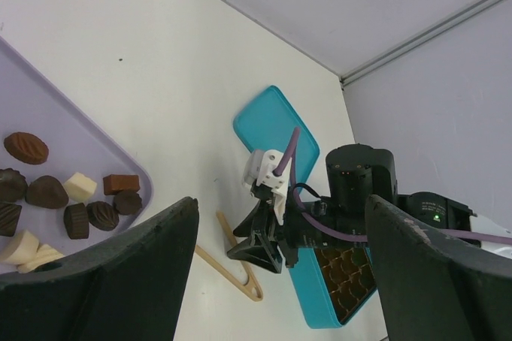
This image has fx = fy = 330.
If the chocolate @ (25, 147) were shoved to the right across the picture, would it head toward the middle or the edge?
The middle.

Which of the image's two halves, right or left, should you print if you want the chocolate @ (25, 147) in the print?
Left.

